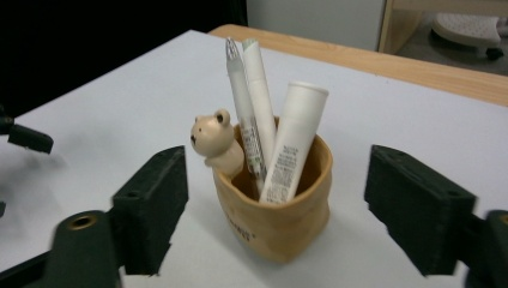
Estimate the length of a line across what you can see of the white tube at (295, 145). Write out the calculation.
Actual size ≈ 2.0 cm
Edges: (277, 140), (309, 149)
Apparent size = √((309 − 277)² + (149 − 140)²) = 33 px
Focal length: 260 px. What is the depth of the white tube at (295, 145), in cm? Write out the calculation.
Distance from the camera = focal length × actual size / apparent size = 260 × 2.0 / 33 = 15.8 cm
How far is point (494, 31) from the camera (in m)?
1.361
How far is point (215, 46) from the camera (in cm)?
48.8
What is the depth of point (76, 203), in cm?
26.2
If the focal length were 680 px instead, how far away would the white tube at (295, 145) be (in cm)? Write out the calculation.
Distance from the camera = focal length × actual size / apparent size = 680 × 2.0 / 33 = 41.2 cm
